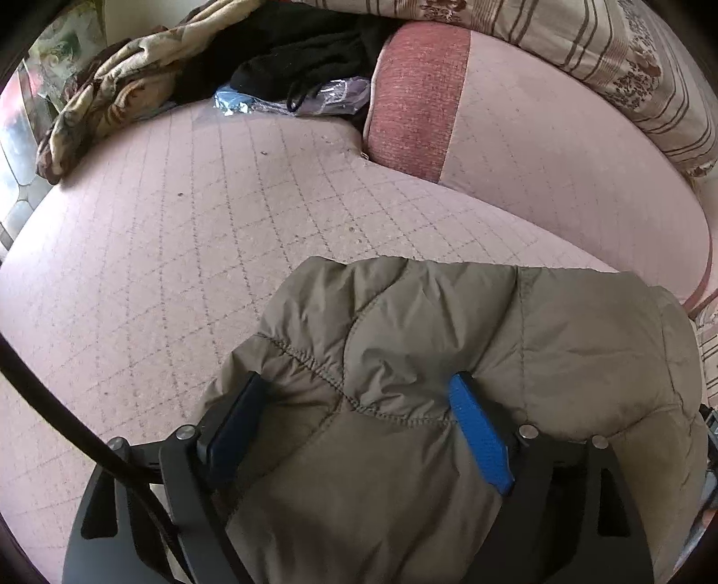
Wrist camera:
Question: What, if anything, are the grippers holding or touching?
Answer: They are touching a greyish-brown, puffy quilted fabric item.

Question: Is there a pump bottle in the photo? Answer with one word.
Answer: No

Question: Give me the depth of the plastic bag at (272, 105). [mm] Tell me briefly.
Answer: Roughly 289 millimetres from the viewpoint.

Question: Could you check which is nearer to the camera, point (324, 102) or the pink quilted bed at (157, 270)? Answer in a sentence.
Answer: The pink quilted bed at (157, 270) is nearer the lens.

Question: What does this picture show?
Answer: Two dark grippers with blue pads are at a greyish-brown quilted garment or fabric on a pink quilted surface, with cushions and other fabrics behind it.

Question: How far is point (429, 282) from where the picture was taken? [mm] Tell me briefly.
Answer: Estimated at 141 millimetres.

